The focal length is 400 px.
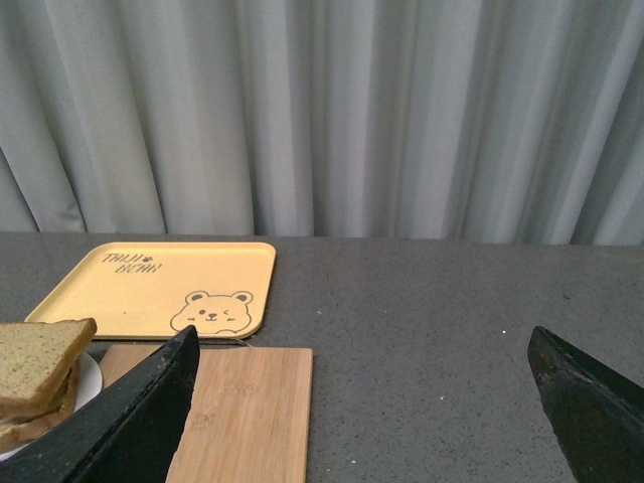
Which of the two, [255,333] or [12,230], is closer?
[255,333]

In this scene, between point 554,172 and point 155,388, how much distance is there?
749mm

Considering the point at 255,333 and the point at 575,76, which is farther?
the point at 575,76

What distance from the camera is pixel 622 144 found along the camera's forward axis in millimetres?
632

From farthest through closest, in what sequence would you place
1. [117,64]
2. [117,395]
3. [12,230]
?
[12,230]
[117,64]
[117,395]

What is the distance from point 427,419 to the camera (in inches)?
15.61

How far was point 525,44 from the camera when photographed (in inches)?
22.55

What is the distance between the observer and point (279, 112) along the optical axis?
2.041 feet

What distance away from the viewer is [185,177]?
67.7 cm

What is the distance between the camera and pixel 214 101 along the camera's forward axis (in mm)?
603

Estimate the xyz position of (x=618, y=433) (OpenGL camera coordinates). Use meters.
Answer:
(0.054, -0.034, -0.073)

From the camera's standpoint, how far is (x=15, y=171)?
0.663m

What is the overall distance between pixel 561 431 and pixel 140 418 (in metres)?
0.088

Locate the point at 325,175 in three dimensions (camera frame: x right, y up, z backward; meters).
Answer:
(0.005, 0.124, -0.704)

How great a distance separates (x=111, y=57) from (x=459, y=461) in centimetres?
67.1

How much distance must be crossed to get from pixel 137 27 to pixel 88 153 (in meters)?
0.217

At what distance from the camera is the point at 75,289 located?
58.4 cm
